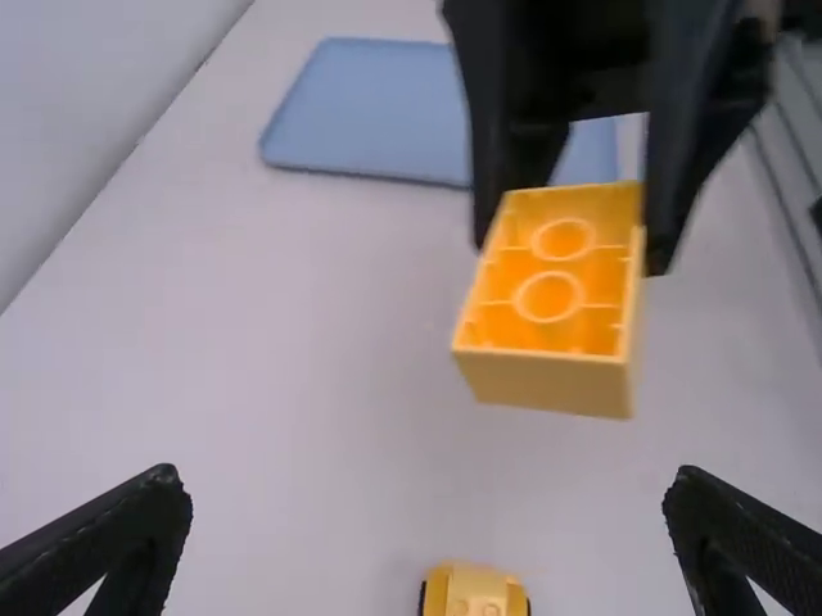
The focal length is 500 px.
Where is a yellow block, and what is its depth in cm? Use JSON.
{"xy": [546, 327], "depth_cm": 9.3}
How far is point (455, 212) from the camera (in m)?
0.490
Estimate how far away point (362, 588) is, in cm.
29.9
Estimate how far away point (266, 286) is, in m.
0.435
